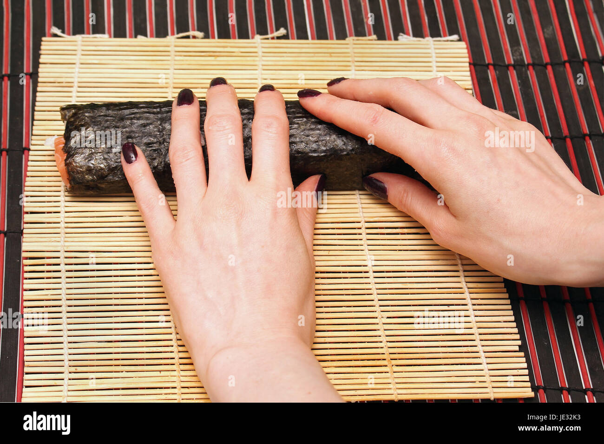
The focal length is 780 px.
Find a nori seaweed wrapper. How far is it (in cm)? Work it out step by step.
Position in the image: (154, 142)
Endpoints: (65, 140), (416, 174)
Apparent span = sqrt((416 - 65)^2 + (174 - 140)^2) = 353 px
Actual span ≈ 20.2 cm
Distance from the camera = focal length * actual span / apparent span = 780 * 20.2 / 353 = 44.6 cm
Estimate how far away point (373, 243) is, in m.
0.462
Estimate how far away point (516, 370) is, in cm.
44.8
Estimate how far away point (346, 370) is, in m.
0.439
